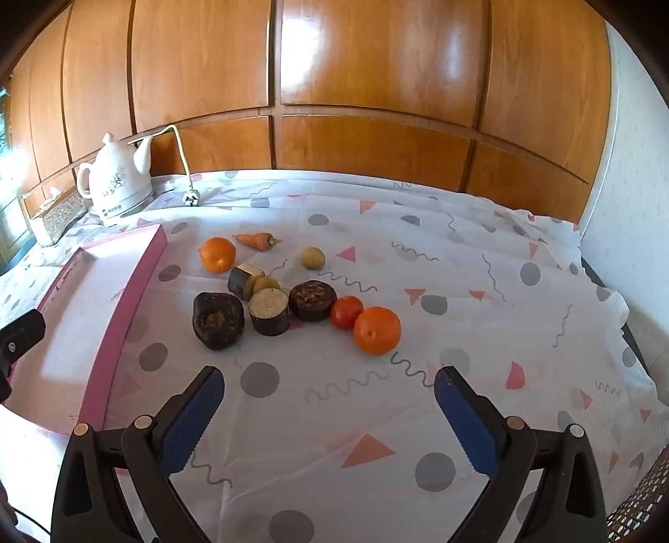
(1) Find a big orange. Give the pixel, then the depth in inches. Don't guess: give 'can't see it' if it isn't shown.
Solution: 376,330, 7.6 inches
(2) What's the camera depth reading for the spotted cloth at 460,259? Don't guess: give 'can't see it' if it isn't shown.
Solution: About 12.1 inches
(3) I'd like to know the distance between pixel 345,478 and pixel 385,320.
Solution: About 4.7 inches
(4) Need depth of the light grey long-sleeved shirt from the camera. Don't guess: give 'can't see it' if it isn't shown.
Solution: can't see it
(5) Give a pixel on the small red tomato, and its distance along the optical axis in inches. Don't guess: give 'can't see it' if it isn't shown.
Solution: 346,312, 8.5 inches
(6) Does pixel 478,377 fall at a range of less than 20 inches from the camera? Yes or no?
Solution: Yes
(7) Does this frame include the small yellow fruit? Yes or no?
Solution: Yes
